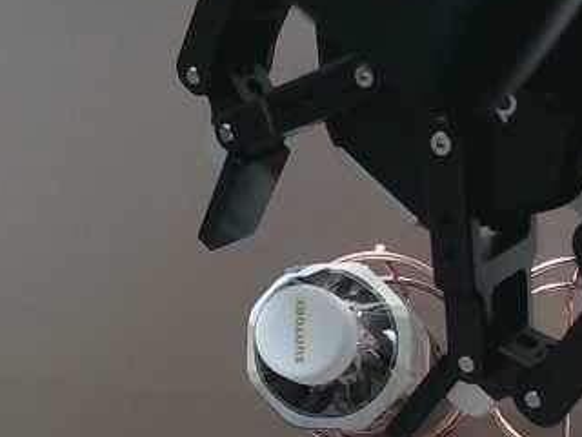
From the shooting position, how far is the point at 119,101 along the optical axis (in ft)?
1.709

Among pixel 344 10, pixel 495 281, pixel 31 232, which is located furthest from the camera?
pixel 31 232

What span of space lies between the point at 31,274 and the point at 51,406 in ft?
0.256

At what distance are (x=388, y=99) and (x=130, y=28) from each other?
14.07 inches

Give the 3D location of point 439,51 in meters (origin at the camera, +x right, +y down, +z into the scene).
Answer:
(0.024, -0.027, 0.137)

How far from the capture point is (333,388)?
278mm

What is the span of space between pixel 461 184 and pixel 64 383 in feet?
1.134

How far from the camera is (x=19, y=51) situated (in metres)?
0.535

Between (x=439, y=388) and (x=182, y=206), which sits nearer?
(x=439, y=388)

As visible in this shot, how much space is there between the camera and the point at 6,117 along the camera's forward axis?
20.66 inches

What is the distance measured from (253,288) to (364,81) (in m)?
0.289

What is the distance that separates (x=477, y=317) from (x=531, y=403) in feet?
0.086

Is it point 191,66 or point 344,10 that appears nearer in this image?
point 344,10

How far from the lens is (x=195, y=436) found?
465 millimetres

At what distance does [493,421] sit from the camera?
45.1 centimetres

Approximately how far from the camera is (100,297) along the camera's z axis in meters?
0.491

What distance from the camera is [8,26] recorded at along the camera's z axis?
54.0cm

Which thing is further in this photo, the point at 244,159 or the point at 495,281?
the point at 244,159

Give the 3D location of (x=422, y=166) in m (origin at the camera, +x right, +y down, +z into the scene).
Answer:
(0.032, -0.012, 0.203)

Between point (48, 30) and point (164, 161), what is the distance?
0.112 m

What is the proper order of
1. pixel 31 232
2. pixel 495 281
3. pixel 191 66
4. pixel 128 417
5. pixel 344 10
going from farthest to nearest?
1. pixel 31 232
2. pixel 128 417
3. pixel 191 66
4. pixel 495 281
5. pixel 344 10

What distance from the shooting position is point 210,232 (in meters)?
0.259

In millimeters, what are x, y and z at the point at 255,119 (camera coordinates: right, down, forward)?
(-9, -26, 230)
